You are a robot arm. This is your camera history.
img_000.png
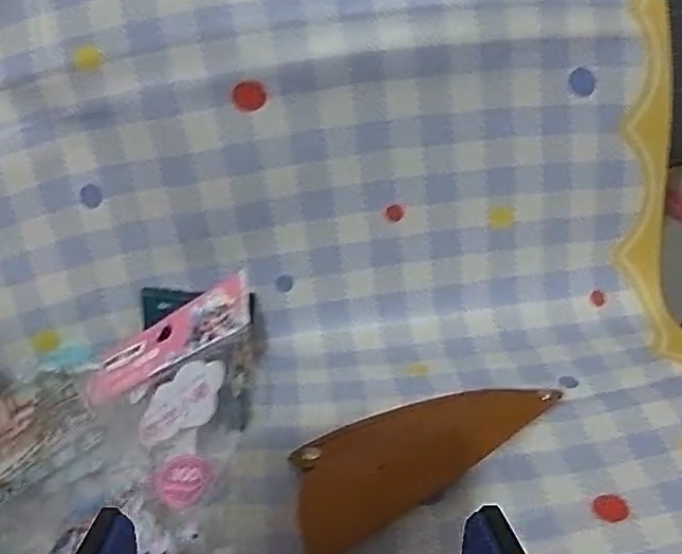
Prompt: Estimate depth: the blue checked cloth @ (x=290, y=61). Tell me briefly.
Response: Close to 278mm.

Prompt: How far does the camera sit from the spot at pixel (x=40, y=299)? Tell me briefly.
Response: Maybe 303mm.

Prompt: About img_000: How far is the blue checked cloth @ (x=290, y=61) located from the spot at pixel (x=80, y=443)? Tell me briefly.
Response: Just about 188mm.

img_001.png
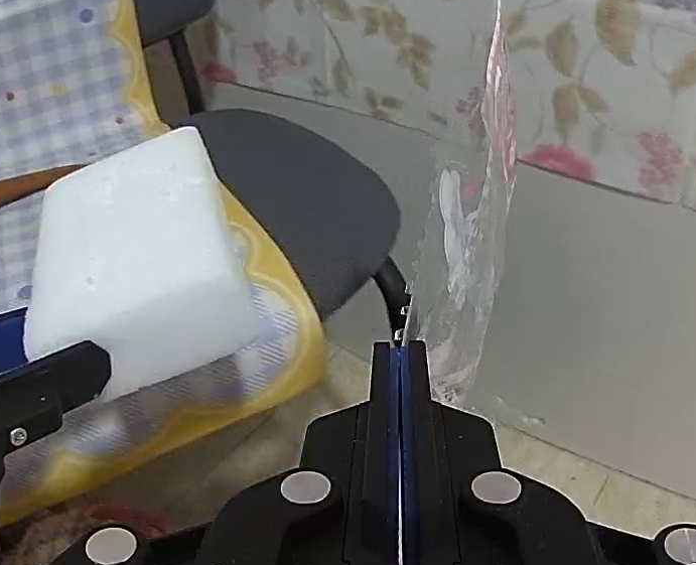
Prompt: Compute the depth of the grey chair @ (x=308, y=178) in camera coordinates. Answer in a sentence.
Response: It's about 473mm away.

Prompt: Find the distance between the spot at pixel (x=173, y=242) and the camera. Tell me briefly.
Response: 183mm.

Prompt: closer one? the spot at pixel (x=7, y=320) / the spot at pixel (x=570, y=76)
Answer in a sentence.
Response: The spot at pixel (x=7, y=320) is closer.

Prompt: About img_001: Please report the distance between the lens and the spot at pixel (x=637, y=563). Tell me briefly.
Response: Somewhere near 69mm.

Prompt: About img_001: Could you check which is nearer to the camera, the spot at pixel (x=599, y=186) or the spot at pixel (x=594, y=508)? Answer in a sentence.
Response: It looks like the spot at pixel (x=599, y=186) is nearer.

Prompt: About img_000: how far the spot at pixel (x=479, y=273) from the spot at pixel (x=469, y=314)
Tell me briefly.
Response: ~23mm

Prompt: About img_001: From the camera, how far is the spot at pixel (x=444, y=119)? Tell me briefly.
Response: Maybe 652mm.

